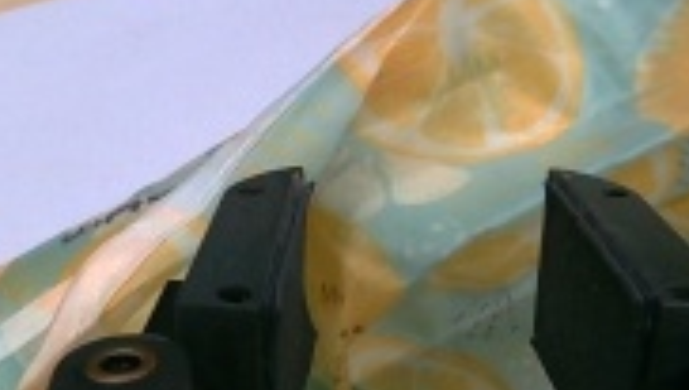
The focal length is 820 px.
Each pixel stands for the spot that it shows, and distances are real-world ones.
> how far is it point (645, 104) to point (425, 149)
Roughly 3.4 centimeters.
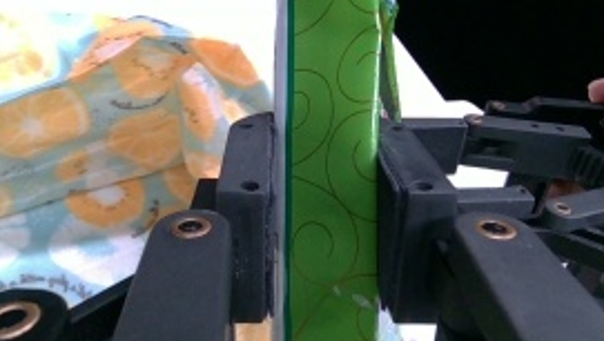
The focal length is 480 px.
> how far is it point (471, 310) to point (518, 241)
Roughly 1.3 centimeters.
